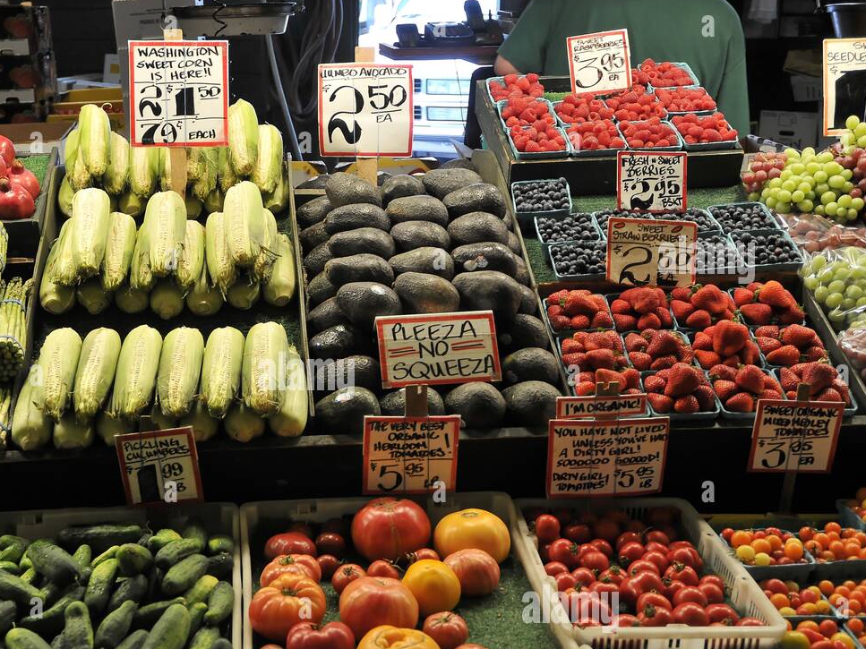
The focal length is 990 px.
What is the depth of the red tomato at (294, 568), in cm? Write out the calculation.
Opposite edges: (260, 574), (321, 569)
True span ≈ 14.5 cm
Span in the image = √((321 - 260)² + (574 - 569)²) = 61 px
Distance = focal length × true span / span in the image = 990 × 14.5 / 61 = 235.3 cm
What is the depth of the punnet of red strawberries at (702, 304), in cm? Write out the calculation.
Opposite edges: (670, 306), (735, 307)
True span ≈ 19.8 cm
Span in the image = √((735 - 670)² + (307 - 306)²) = 65 px
Distance = focal length × true span / span in the image = 990 × 19.8 / 65 = 301.6 cm
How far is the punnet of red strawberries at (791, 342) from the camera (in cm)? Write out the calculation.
Opposite edges: (759, 349), (822, 342)
True span ≈ 18.5 cm
Span in the image = √((822 - 759)² + (349 - 342)²) = 63 px
Distance = focal length × true span / span in the image = 990 × 18.5 / 63 = 290.7 cm
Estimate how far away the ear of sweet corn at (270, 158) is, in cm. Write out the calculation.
Opposite edges: (273, 125), (264, 193)
True span ≈ 23.7 cm
Span in the image = √((273 - 264)² + (193 - 125)²) = 69 px
Distance = focal length × true span / span in the image = 990 × 23.7 / 69 = 340.0 cm
